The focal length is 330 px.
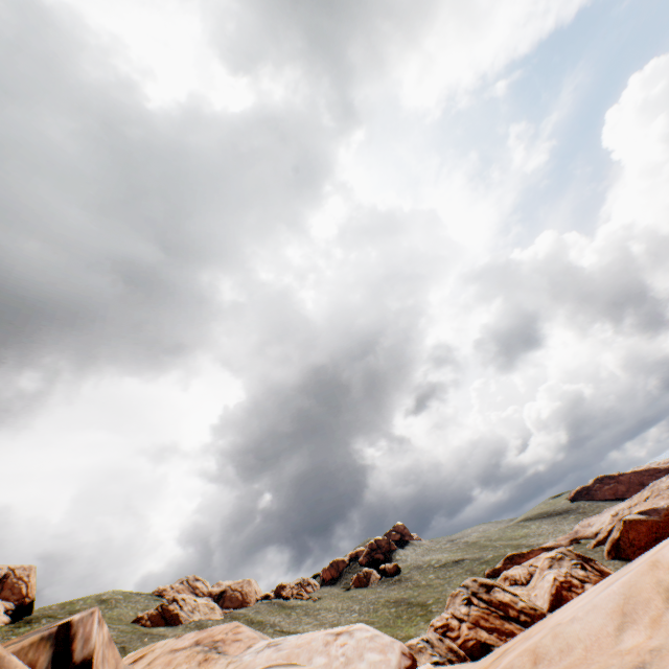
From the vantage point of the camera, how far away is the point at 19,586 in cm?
7288

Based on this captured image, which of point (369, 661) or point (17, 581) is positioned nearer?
point (369, 661)

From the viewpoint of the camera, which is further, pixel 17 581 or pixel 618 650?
pixel 17 581

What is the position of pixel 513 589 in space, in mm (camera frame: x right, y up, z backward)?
(29644, -42089, -55312)

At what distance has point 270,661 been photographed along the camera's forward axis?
54.9ft

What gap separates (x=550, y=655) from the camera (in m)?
2.72

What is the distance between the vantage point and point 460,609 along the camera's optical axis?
1758 inches

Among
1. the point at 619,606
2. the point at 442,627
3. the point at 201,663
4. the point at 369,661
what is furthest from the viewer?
the point at 442,627

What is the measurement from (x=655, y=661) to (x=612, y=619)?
60cm

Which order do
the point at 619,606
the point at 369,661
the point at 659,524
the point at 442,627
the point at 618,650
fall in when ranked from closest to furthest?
the point at 618,650 < the point at 619,606 < the point at 369,661 < the point at 442,627 < the point at 659,524

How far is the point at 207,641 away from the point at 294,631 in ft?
175

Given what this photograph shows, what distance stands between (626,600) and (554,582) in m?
59.7

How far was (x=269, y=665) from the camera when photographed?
808cm

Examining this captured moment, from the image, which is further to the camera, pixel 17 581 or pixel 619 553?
pixel 17 581

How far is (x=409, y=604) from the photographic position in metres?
64.4

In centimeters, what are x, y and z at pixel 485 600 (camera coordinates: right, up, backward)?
(2035, -3584, -4506)

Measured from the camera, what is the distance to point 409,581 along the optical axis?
7662cm

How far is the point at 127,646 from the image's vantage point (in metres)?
58.8

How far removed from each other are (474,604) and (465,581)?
5609 millimetres

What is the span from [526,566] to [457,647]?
107ft

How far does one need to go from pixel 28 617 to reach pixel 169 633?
33.3 meters

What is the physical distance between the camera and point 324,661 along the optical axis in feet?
53.1

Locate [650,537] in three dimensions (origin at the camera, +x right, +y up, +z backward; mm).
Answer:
(51667, -33221, -54656)
